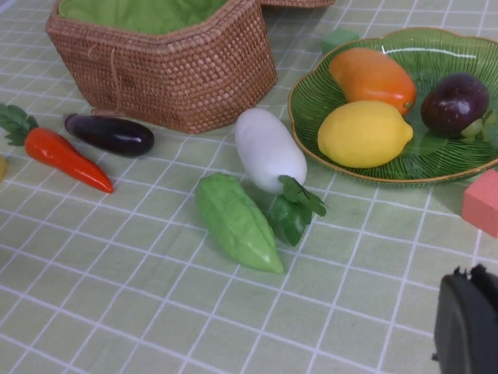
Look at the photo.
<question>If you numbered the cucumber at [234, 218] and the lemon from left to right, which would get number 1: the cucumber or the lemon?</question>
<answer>The cucumber</answer>
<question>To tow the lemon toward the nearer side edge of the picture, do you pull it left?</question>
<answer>No</answer>
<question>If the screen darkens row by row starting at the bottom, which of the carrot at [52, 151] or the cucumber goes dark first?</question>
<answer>The cucumber</answer>
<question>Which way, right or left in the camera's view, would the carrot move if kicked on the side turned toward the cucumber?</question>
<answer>Left</answer>
